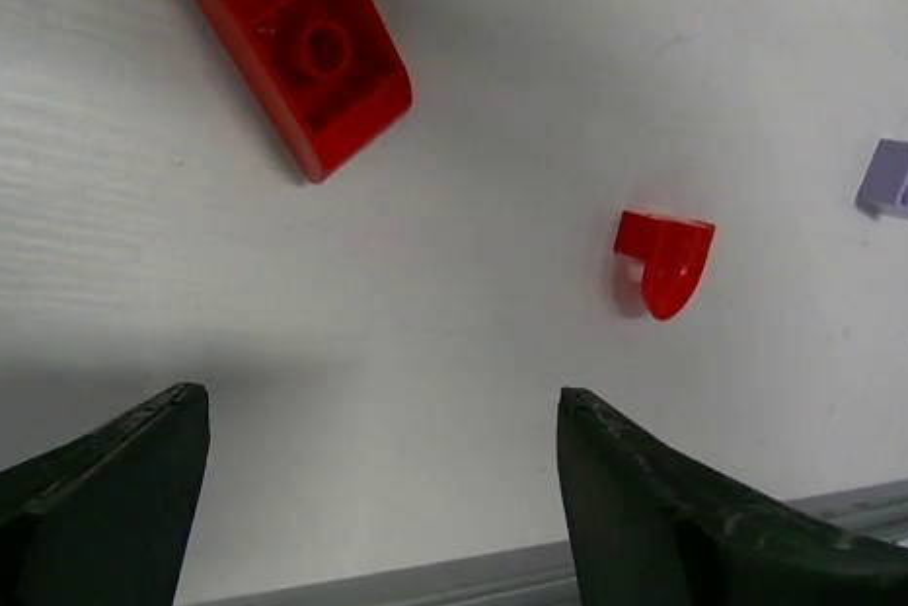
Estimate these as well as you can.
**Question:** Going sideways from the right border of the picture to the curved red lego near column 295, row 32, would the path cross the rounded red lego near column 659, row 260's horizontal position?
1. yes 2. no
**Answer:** 1

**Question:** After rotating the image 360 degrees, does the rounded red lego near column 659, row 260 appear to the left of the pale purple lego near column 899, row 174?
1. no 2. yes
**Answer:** 2

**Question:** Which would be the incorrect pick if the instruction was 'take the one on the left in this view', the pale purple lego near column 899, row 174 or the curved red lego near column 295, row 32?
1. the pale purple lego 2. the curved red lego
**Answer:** 1

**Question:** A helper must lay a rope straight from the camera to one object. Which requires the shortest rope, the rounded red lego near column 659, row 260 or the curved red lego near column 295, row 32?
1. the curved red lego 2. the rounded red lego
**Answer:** 1

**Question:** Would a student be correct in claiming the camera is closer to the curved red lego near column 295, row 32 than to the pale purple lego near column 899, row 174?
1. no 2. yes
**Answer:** 2

